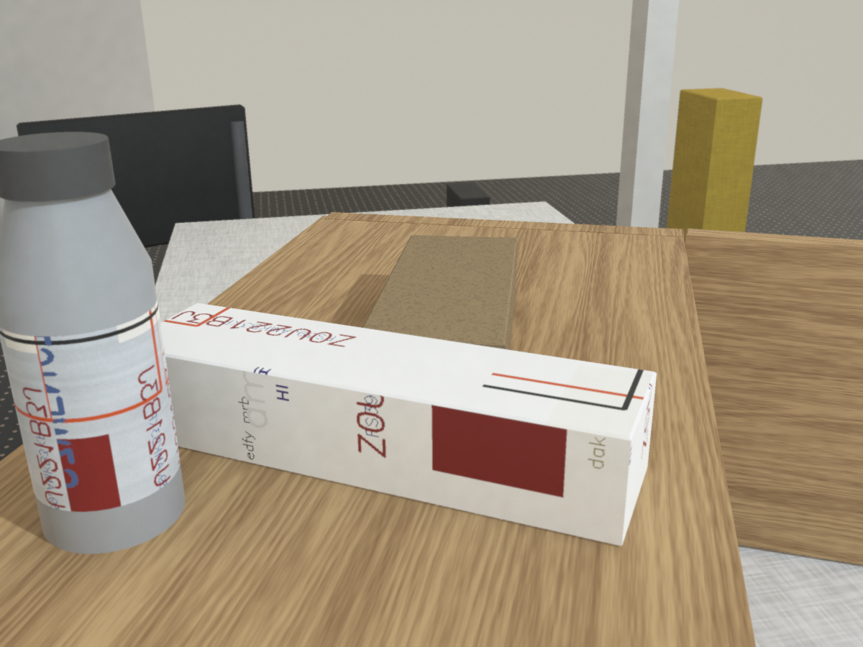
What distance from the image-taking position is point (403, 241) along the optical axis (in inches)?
21.79

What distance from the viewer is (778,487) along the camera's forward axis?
61.0 centimetres

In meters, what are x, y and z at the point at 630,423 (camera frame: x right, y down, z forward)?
(0.058, 0.029, 0.247)

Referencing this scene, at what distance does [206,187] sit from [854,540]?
55.57 inches

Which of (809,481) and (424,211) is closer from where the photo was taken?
(809,481)

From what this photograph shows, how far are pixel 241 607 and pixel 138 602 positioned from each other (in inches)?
1.14

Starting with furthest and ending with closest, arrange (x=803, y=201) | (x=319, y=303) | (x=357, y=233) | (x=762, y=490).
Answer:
1. (x=803, y=201)
2. (x=762, y=490)
3. (x=357, y=233)
4. (x=319, y=303)

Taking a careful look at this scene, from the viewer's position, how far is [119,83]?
491.4 centimetres

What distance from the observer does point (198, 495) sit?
0.925 ft

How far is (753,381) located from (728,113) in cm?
249.8

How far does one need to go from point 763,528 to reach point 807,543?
3.2 cm

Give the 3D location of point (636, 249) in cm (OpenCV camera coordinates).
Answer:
(12.8, -4.6, 53.1)

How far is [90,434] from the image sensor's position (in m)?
0.24

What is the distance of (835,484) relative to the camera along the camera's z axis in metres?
0.60

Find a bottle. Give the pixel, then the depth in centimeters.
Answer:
(84,348), 23.0 centimeters

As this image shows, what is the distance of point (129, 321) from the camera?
23.7cm

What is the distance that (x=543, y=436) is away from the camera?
25.0 centimetres

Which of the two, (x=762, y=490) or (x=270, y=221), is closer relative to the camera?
(x=762, y=490)
